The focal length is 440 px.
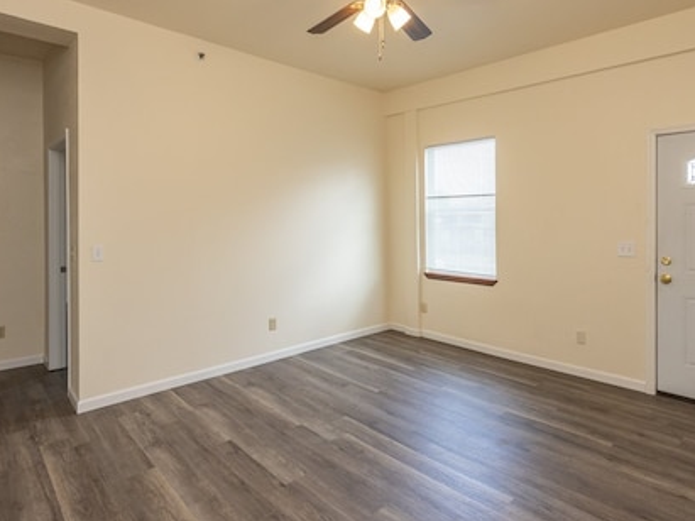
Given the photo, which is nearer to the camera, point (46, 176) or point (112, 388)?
point (112, 388)

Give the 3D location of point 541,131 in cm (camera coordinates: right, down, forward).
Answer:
(182, -122, 411)

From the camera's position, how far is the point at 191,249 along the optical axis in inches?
152

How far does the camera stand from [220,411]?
334 cm

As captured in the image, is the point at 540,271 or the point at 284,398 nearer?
the point at 284,398

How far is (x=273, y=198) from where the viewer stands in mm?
4391

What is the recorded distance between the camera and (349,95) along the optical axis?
16.6ft

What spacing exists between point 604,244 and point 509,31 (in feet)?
6.45

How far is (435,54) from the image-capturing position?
407cm

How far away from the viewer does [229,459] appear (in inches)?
107

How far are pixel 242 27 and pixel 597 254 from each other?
355 centimetres

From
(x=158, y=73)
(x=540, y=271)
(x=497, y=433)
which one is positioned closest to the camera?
(x=497, y=433)

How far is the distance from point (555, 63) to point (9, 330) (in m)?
5.72

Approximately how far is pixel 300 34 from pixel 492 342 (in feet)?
11.4

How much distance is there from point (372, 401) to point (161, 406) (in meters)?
1.61

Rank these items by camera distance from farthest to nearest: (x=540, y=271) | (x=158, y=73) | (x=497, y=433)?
(x=540, y=271), (x=158, y=73), (x=497, y=433)

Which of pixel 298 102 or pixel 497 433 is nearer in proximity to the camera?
pixel 497 433

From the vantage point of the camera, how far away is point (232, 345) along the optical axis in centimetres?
418

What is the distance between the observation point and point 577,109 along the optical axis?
3869 millimetres

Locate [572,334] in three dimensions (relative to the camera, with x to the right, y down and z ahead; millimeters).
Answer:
(2031, 651, 4054)

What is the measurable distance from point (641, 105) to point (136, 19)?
13.3ft

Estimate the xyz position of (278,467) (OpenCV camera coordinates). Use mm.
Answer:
(-399, 1182, 2617)

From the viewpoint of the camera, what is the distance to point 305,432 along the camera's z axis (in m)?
3.03
